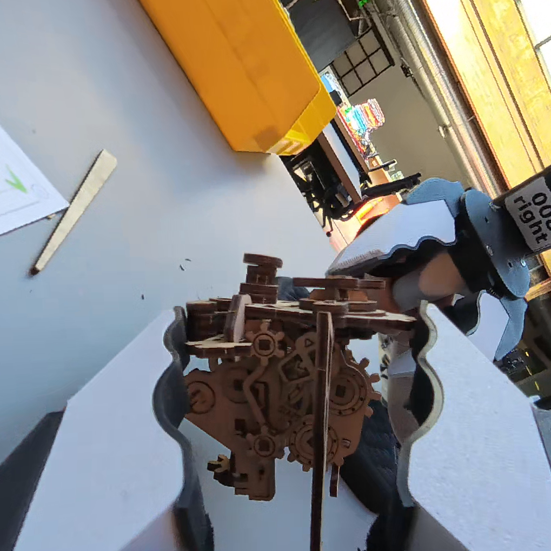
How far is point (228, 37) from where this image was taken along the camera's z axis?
42.8cm

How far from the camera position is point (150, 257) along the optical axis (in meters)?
0.22

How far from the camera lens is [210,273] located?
10.45 inches

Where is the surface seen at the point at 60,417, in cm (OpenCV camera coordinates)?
(-4.3, 2.9, 8.8)

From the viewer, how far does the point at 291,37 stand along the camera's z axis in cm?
41.2

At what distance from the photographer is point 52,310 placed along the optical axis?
0.15 meters

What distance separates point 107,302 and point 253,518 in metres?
0.11

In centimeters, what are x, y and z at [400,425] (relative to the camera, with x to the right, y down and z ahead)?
(9.8, 11.7, 31.6)

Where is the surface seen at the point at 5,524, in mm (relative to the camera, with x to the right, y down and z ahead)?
(-42, 39, 66)

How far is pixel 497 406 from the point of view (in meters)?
0.08

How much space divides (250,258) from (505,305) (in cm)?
17.4

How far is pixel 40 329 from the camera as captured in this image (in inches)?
5.54

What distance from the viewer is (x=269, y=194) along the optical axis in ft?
1.63

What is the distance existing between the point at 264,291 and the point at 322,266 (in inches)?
16.25

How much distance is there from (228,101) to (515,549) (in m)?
0.44

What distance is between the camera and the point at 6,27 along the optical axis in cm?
22.5
